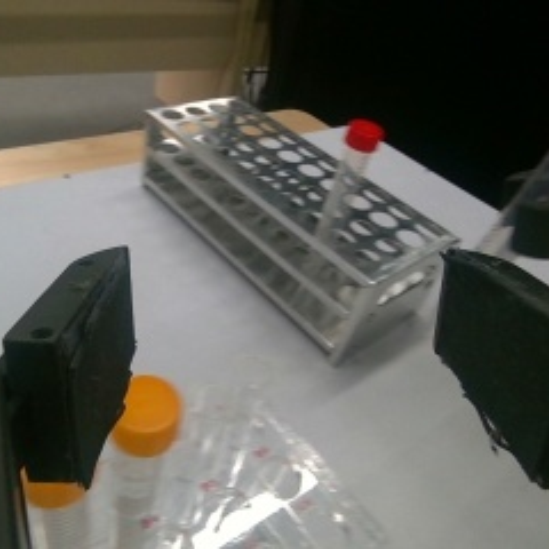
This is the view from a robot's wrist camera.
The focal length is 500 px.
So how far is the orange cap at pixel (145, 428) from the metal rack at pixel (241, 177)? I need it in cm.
24.4cm
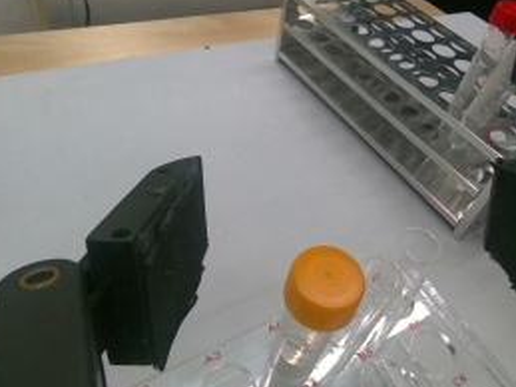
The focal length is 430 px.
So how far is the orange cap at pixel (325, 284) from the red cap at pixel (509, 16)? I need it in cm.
21.6cm
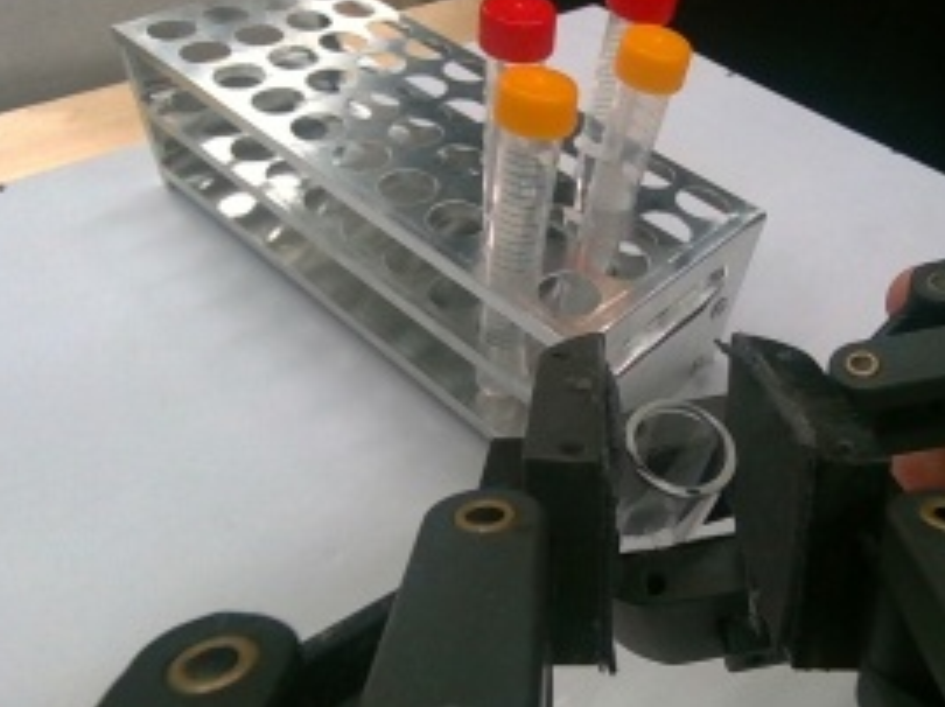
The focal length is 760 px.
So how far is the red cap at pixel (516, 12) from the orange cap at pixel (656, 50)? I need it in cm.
3.9cm
